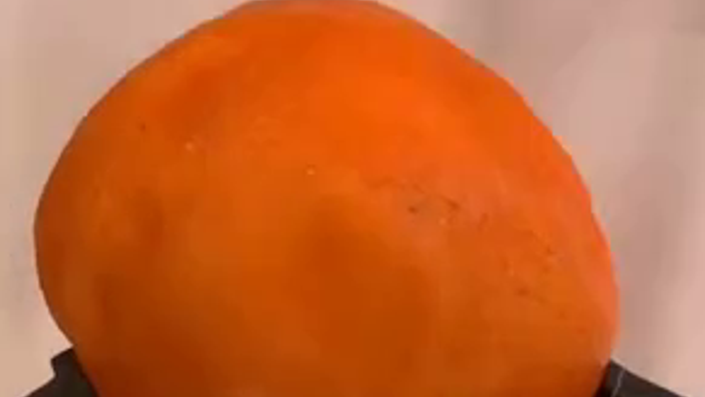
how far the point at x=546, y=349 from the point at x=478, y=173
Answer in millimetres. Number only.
21

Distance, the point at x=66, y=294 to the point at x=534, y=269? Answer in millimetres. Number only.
51

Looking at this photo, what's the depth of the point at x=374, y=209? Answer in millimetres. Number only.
78

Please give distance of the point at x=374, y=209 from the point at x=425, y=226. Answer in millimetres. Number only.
5

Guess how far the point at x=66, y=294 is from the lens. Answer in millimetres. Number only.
85

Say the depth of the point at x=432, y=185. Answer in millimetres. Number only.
80

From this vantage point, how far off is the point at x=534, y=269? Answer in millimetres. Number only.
84

